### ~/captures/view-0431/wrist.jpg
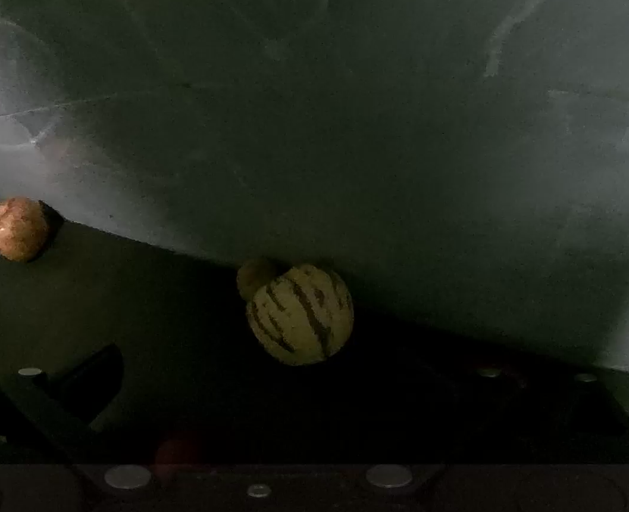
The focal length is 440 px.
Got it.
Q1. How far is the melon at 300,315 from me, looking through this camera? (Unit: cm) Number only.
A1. 20.1

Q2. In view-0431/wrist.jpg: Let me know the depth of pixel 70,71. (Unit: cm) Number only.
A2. 17.4

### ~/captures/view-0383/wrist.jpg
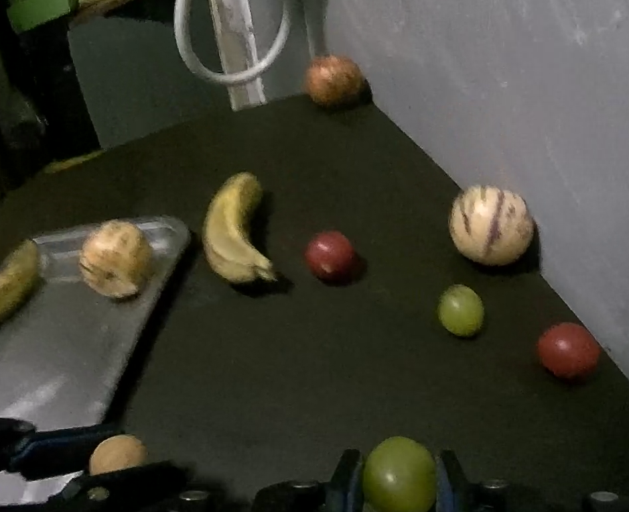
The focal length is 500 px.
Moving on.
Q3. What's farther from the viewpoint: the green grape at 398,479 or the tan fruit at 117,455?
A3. tan fruit

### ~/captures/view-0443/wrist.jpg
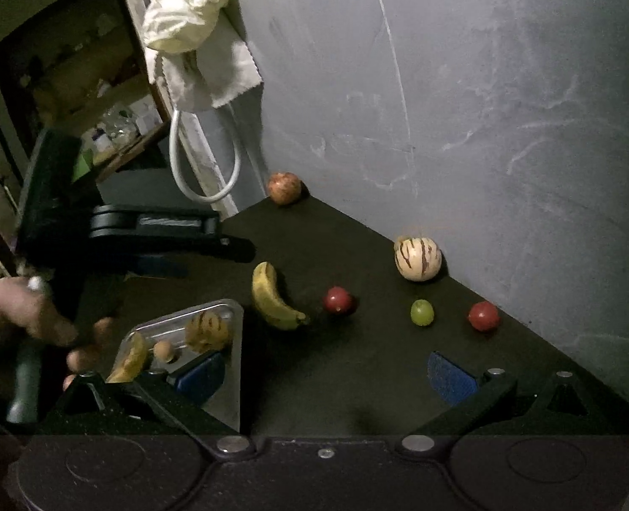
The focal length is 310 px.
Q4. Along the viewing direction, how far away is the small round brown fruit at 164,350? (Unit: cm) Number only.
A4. 34.3

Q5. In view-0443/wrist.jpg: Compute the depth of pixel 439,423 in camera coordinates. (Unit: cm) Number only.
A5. 6.0

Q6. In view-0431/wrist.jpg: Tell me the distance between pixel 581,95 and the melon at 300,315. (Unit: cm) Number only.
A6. 14.7

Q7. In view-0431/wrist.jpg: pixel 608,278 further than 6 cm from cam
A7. Yep.

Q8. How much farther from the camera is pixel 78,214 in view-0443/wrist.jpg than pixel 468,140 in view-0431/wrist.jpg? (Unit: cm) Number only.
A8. 3.1

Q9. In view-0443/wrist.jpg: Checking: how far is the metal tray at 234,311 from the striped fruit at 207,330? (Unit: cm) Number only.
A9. 6.4

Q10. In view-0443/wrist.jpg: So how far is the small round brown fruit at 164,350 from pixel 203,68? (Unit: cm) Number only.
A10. 51.1

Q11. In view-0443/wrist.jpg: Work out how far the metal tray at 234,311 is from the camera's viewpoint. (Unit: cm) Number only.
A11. 37.7

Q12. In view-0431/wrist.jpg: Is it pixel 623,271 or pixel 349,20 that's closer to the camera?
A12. pixel 349,20

